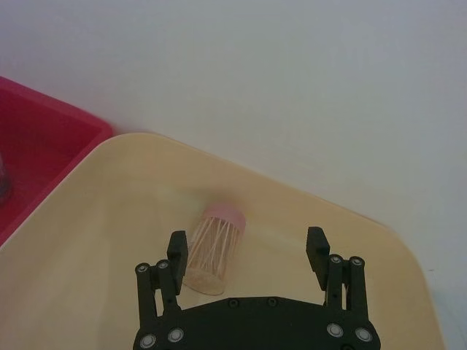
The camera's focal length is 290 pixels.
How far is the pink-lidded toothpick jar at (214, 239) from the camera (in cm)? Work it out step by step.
Actual size ≈ 9.3 cm
Edge pixels: (197, 291), (227, 204)
Apparent size = √((227 − 197)² + (291 − 204)²) = 92 px
Distance = focal length × actual size ÷ apparent size = 290 × 9.3 ÷ 92 = 29.3 cm
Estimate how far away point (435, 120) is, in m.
0.208
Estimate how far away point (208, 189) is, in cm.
31.9
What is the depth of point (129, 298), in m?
0.257
